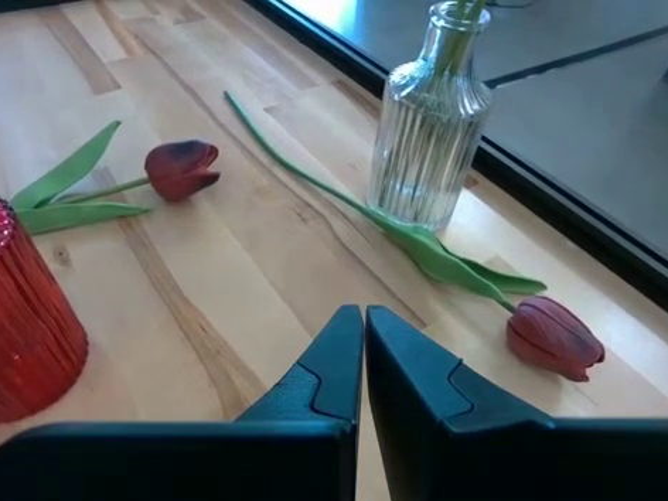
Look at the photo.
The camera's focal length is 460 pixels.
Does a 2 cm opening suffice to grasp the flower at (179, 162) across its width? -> No.
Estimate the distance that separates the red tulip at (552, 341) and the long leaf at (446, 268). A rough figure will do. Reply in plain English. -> Best guess: 6 cm.
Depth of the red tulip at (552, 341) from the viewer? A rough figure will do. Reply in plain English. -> Somewhere near 22 cm.
